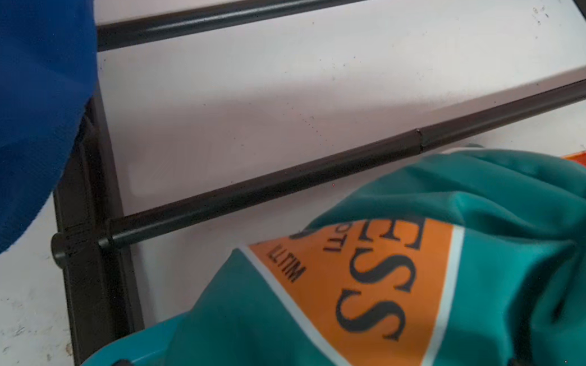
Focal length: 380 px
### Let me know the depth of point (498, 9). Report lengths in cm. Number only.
40.8

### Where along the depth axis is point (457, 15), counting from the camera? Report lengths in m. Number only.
0.398

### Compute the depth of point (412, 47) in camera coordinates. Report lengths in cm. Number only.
37.9

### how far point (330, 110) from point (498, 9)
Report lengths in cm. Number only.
24.0

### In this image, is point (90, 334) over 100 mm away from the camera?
yes

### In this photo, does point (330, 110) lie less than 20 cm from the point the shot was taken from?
no

